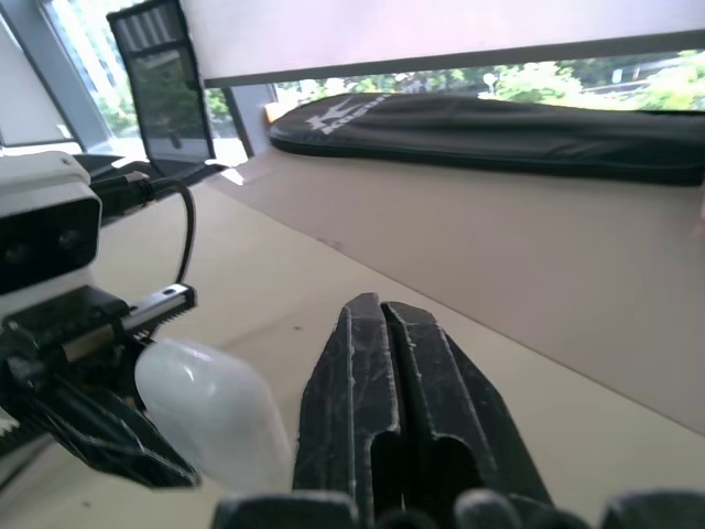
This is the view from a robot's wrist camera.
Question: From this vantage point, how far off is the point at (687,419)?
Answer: approximately 0.219 metres

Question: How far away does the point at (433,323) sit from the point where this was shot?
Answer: approximately 0.079 metres

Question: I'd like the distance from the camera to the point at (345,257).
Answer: approximately 0.409 metres

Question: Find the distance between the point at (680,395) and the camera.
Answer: approximately 0.231 metres

